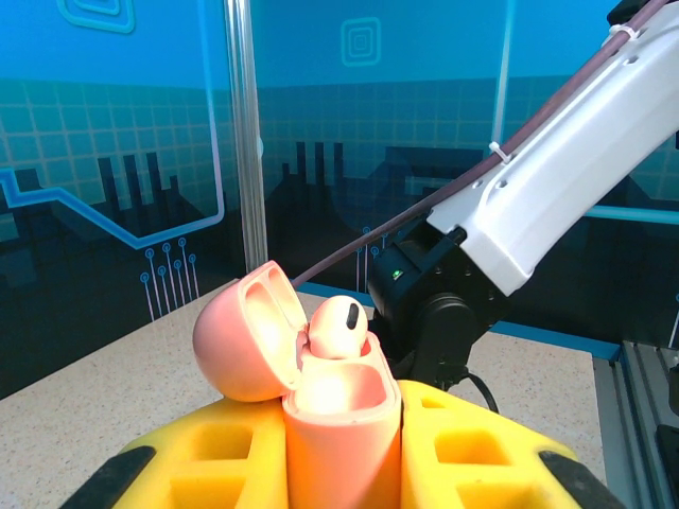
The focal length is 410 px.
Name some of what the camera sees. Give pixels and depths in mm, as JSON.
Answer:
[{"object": "open pink case", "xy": [334, 391], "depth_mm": 83}]

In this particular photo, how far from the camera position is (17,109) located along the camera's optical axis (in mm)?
522

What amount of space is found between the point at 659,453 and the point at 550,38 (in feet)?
1.807

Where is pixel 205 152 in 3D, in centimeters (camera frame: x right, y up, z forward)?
(-26.2, 19.9, 80.5)

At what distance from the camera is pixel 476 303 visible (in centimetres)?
23.3

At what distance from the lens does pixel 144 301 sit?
0.727 metres

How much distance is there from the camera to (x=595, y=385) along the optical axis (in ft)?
1.886

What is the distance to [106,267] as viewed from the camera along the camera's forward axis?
655mm

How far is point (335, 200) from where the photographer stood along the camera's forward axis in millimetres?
837

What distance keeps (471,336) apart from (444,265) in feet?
0.136

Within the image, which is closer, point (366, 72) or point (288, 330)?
point (288, 330)

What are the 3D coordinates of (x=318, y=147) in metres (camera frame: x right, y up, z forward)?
(-0.041, 0.210, 0.819)

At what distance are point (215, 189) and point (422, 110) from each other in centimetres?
43.4

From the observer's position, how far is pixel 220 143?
83.4 cm

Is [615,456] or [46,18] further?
[46,18]

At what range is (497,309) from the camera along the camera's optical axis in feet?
0.775

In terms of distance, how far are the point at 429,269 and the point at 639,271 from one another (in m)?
0.573

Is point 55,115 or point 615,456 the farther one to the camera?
point 55,115
